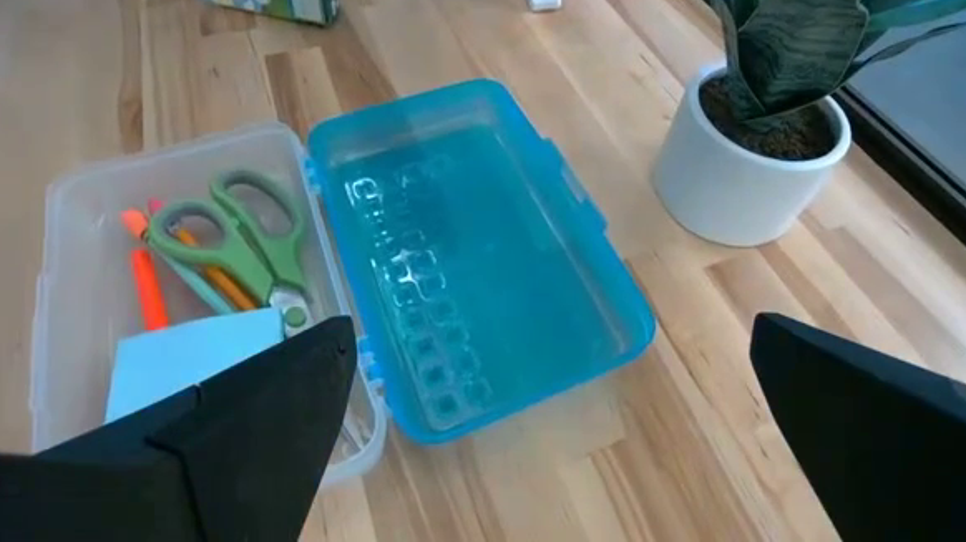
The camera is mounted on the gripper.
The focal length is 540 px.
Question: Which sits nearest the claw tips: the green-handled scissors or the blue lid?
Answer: blue lid

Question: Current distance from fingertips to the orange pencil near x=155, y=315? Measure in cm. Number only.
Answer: 25.8

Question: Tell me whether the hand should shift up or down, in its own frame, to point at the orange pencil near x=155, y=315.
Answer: down

